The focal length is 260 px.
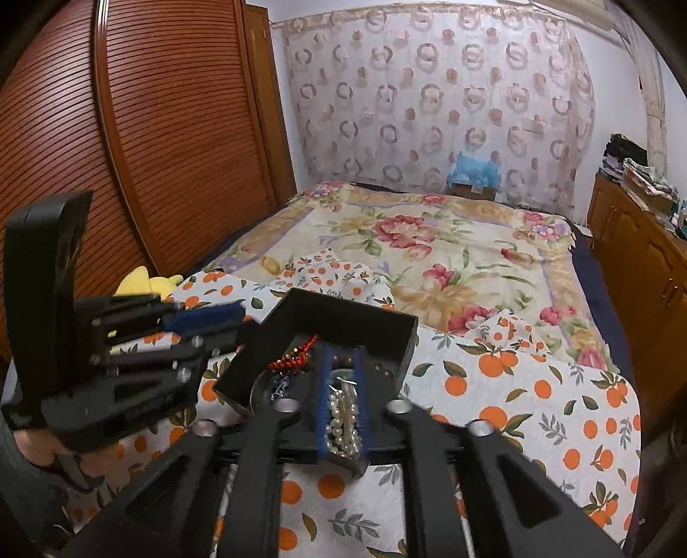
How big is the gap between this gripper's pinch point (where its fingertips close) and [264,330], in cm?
12.5

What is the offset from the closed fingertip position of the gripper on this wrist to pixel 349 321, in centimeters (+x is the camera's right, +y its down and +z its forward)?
(0.5, -0.7, 11.6)

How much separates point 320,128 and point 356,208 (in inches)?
45.37

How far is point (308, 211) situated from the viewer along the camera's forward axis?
116.8 cm

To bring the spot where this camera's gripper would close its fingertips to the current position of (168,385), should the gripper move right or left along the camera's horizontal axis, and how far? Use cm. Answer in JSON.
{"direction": "left", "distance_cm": 8.0}

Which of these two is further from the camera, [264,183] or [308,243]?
[264,183]

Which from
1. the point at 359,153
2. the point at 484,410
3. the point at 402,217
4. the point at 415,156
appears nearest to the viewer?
the point at 484,410

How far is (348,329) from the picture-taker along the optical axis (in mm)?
251

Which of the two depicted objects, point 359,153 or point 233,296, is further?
point 359,153

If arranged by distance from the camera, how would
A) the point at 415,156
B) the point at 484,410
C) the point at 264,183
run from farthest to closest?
the point at 415,156 → the point at 264,183 → the point at 484,410

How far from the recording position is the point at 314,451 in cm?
6.4

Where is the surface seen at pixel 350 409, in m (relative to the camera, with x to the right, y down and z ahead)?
(0.006, 0.088, 0.181)

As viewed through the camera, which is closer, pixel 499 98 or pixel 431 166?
pixel 499 98

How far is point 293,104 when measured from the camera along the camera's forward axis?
1.787 metres

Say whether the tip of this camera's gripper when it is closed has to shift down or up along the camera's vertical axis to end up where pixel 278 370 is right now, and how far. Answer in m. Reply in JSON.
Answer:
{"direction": "down", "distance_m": 0.036}

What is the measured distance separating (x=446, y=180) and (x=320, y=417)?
204.1 cm

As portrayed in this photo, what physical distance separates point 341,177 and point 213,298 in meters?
1.987

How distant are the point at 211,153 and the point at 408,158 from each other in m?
1.422

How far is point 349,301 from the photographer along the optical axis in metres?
0.234

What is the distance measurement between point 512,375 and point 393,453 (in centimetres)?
20.8

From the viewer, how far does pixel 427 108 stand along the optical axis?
1461mm

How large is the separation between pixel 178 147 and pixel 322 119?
1432mm

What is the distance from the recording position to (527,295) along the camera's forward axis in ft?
2.132

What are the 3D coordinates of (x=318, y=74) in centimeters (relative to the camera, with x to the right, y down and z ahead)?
(-18.2, -166.3, 154.4)

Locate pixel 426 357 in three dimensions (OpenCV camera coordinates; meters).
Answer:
(0.082, 0.066, 0.243)

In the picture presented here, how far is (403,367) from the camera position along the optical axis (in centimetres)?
18.5

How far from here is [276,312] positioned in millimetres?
243
